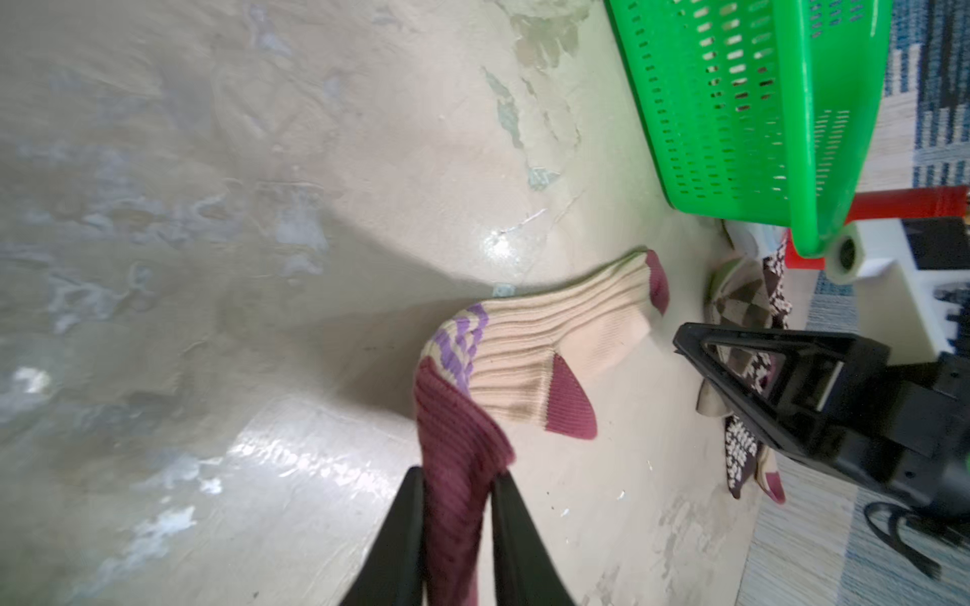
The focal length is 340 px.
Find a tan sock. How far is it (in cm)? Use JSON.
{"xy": [520, 350], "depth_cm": 20.0}
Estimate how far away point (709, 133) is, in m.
0.223
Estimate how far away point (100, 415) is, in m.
0.103
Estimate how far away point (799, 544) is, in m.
0.574
